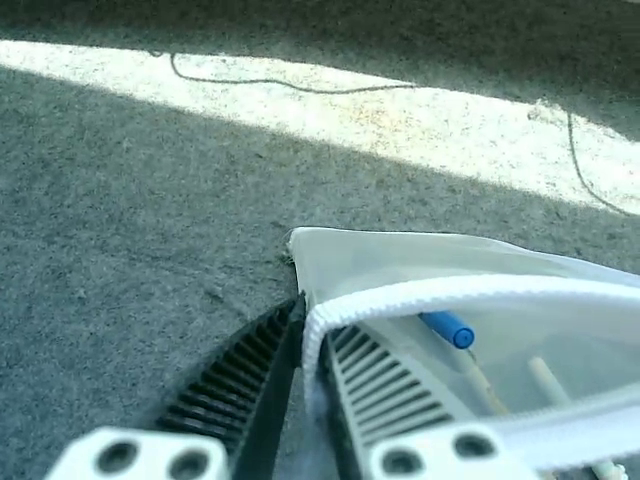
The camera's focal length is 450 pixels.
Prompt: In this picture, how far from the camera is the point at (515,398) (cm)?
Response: That's 27.0cm.

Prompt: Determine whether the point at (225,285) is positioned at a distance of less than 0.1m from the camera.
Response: no

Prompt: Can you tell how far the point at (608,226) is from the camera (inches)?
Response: The depth is 12.5in.

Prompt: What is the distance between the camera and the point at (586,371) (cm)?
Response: I'd estimate 27.5cm.

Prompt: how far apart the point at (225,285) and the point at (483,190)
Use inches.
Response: Best guess: 7.6in.

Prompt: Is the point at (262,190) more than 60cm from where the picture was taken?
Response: no

